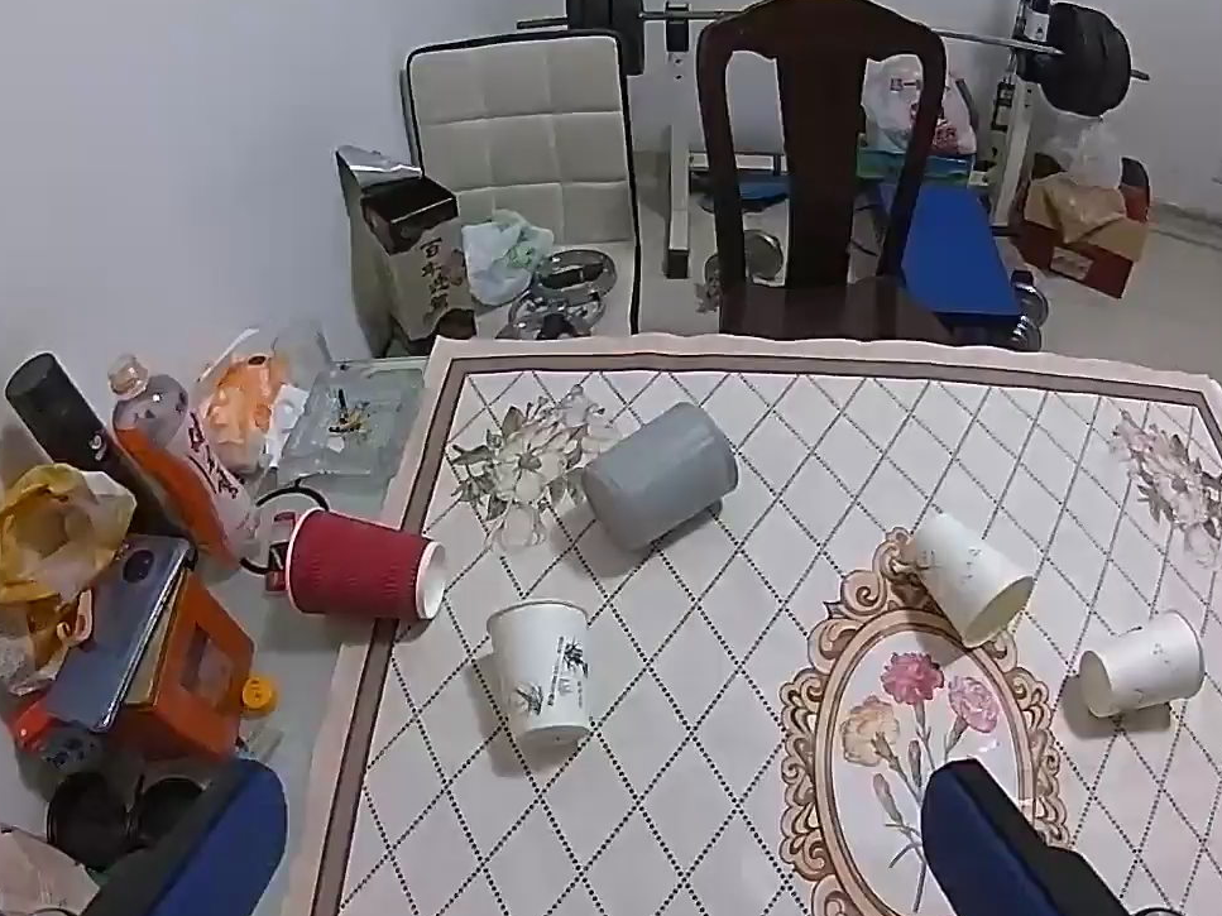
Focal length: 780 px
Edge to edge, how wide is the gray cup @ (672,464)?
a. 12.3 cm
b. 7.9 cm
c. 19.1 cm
b
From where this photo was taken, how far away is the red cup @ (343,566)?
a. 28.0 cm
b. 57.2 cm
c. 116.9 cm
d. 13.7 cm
b
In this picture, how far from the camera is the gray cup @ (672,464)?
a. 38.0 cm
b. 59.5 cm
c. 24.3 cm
b
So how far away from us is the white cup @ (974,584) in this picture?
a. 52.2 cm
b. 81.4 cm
a
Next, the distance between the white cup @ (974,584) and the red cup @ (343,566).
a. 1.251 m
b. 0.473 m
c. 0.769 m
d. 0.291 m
b
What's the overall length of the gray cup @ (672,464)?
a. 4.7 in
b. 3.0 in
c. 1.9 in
a
